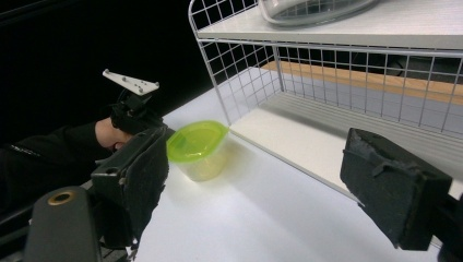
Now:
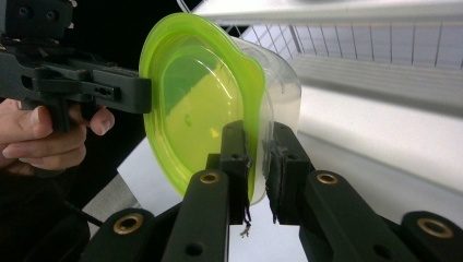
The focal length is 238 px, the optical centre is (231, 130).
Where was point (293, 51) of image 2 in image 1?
[277, 89]
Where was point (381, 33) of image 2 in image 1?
[348, 89]
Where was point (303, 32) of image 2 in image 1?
[287, 76]
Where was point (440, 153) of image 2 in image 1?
hidden
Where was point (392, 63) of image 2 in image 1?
[350, 110]
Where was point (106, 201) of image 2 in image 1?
hidden
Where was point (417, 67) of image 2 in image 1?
[367, 115]
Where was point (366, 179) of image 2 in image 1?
[308, 192]
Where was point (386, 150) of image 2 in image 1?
[328, 170]
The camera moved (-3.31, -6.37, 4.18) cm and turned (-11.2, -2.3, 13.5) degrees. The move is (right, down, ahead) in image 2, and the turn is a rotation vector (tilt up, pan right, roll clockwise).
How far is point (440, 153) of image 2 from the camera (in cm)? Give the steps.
In image 1: hidden, so can't triangulate
Estimated depth ~ 24.2 cm
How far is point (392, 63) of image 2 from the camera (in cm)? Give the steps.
In image 1: (350, 110)
Lens distortion: small
Without the rotation = (350, 110) rotated by (11.2, 2.3, -13.5) degrees = (354, 30)
Shift in x = 354 - 392 = -38 px
Pixels from centre = 354 - 231 = 123 px
Depth = (focal length * move right - pixels from centre * move ahead) / shift = (238 * (-3.31) - 123 * 4.18) / (-38) = (-787.78 - 514.14) / (-38) = -1301.92 / (-38) = 34.3 cm
